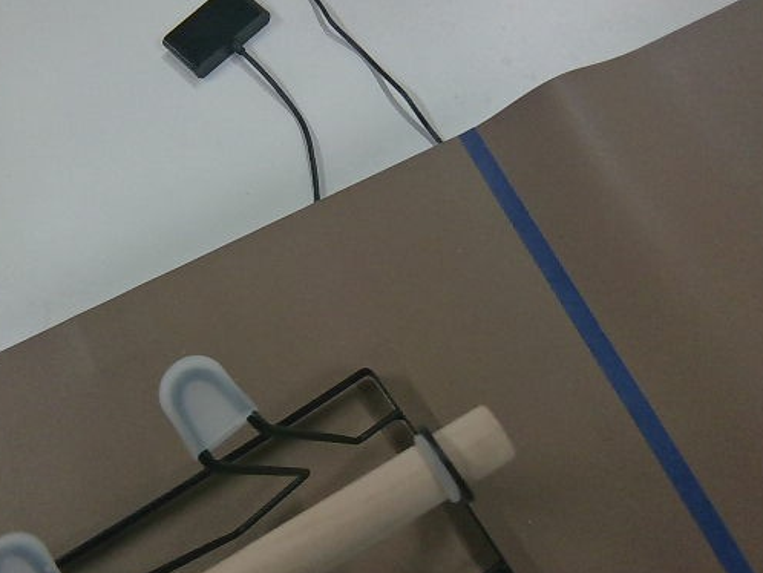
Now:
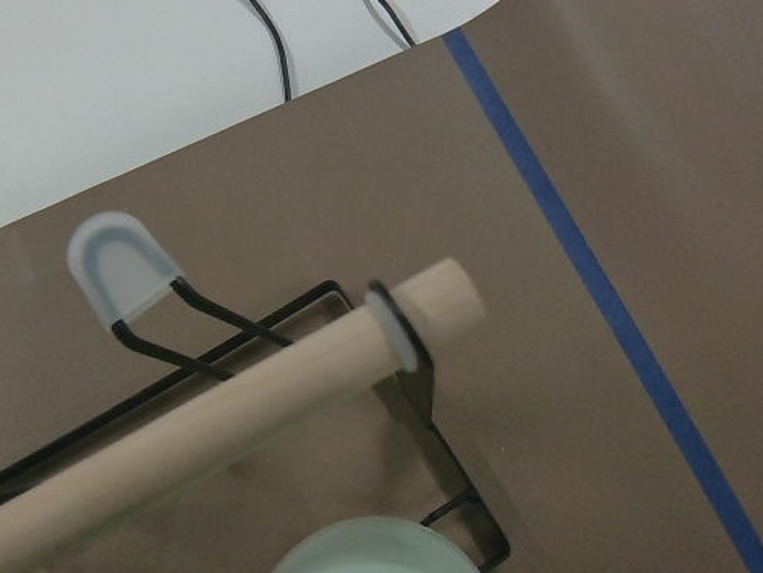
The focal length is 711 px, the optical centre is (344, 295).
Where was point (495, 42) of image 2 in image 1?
[508, 140]
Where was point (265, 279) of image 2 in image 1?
[305, 365]
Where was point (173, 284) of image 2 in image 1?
[249, 418]
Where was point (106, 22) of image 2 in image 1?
[145, 114]
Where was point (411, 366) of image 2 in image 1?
[455, 498]
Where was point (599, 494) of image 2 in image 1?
[621, 563]
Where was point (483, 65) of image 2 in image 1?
[497, 162]
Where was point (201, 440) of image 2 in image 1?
[286, 565]
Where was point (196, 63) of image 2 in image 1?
[230, 151]
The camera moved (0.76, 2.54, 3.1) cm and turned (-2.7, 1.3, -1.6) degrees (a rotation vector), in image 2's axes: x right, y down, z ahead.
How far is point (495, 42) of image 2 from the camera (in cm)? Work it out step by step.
Same point in image 1: (508, 140)
Lens distortion: small
With the camera's turn undone = (508, 140) rotated by (2.7, -1.3, 1.6) degrees = (498, 110)
Parallax in y = 110 - 42 = 68 px
Pixels from centre = 110 - 295 = -185 px
Depth = (focal length × move down - pixels from centre × move ahead) / parallax = (711 × 2.54 - (-185) × 3.1) / 68 = (1805.94 - (-573.5)) / 68 = 2379.44 / 68 = 35.0 cm
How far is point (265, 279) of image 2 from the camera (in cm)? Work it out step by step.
Same point in image 1: (305, 365)
Lens distortion: small
With the camera's turn undone = (305, 365) rotated by (2.7, -1.3, 1.6) degrees = (287, 330)
Parallax in y = 330 - 279 = 51 px
Pixels from centre = 330 - 295 = 35 px
Depth = (focal length × move down - pixels from centre × move ahead) / parallax = (711 × 2.54 - 35 × 3.1) / 51 = (1805.94 - 108.5) / 51 = 1697.44 / 51 = 33.3 cm
